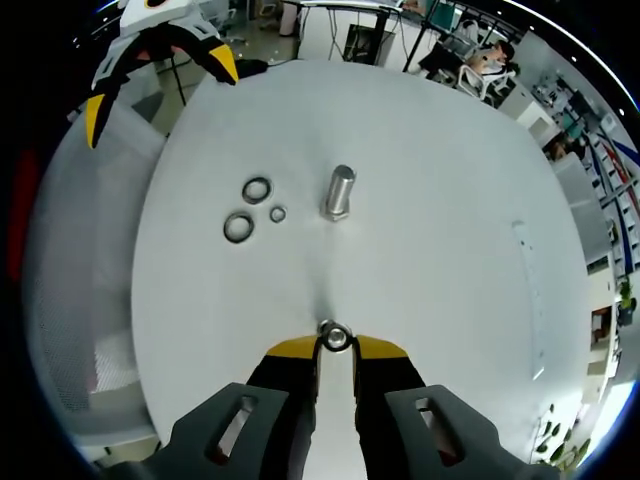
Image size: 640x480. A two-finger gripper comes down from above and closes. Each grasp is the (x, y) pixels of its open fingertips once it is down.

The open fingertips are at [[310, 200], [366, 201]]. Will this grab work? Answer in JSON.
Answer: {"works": true}

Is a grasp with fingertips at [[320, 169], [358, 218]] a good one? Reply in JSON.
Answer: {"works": true}

